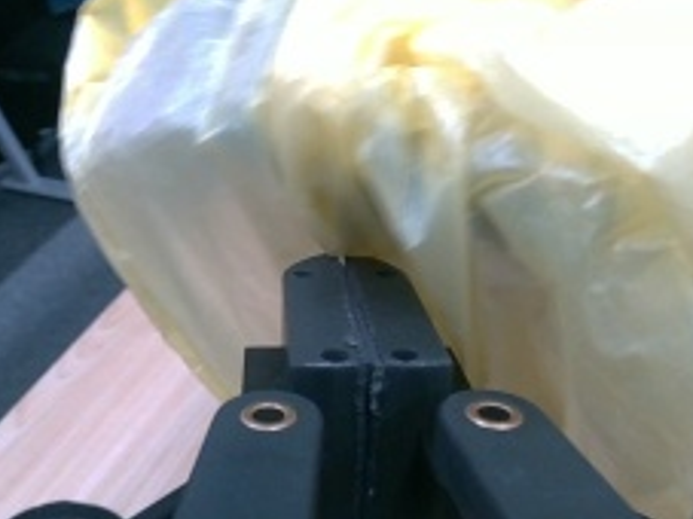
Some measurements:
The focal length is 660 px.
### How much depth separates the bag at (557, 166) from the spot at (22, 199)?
1882 mm.

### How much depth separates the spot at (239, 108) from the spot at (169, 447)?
253 mm.

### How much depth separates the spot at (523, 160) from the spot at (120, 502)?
239 mm.

